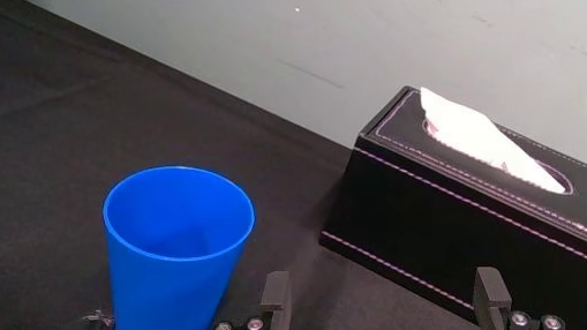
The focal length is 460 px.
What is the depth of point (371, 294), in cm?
30.5
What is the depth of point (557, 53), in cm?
60.5
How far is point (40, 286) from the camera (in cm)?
23.6
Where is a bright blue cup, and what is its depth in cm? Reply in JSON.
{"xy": [179, 222], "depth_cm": 23.7}
